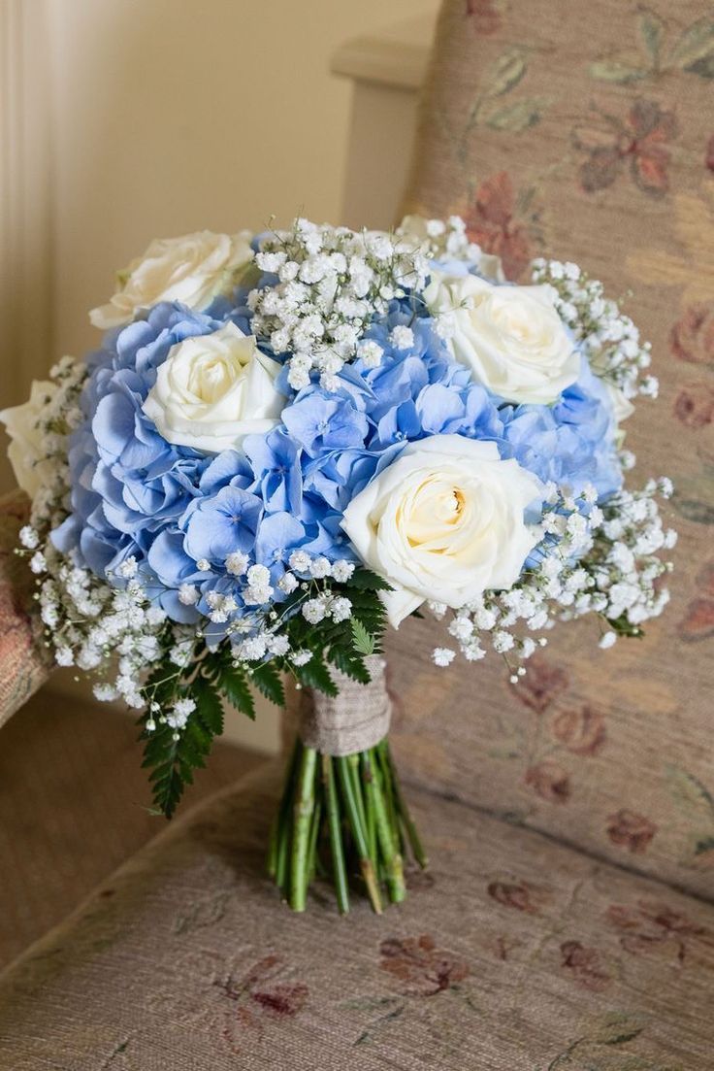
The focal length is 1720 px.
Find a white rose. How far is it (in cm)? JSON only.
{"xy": [444, 522], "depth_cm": 71.0}
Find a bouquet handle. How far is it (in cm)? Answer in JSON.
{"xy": [342, 797], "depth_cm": 85.5}
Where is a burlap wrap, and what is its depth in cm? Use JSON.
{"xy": [344, 714], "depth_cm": 82.8}
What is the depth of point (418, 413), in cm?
72.3
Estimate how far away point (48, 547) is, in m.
0.79
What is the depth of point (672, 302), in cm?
89.8
